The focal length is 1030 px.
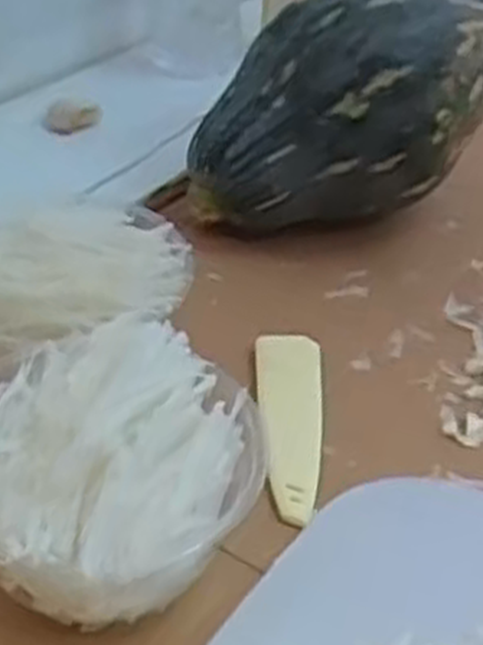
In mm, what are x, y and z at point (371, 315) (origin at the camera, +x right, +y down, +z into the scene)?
(64, -4, 514)

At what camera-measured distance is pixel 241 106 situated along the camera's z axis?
1.717 ft

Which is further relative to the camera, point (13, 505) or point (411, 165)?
point (411, 165)

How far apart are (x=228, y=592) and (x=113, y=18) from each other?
50.4cm

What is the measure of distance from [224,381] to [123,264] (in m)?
0.078

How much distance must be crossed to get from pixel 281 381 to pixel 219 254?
0.350 feet

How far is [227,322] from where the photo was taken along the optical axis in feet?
1.618

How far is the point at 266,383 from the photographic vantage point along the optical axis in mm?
458

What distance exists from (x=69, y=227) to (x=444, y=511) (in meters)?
0.189

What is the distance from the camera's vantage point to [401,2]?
517 millimetres

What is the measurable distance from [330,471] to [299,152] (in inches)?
6.67

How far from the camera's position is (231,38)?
78.0cm

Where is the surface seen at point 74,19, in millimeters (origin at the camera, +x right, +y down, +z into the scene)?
(-119, -216, 729)

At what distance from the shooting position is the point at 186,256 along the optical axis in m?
0.431

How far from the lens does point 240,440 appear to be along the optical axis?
36.2cm

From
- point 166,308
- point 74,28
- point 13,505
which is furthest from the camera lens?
point 74,28

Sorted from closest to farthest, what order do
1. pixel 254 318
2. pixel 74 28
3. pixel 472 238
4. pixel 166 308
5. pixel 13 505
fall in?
1. pixel 13 505
2. pixel 166 308
3. pixel 254 318
4. pixel 472 238
5. pixel 74 28

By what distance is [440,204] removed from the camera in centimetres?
60.2

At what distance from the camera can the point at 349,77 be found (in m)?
0.504

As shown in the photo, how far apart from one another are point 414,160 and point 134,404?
238mm

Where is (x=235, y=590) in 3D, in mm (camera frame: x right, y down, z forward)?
(-2, 96, 376)

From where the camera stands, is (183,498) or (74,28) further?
(74,28)

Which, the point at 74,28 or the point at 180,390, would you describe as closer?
the point at 180,390
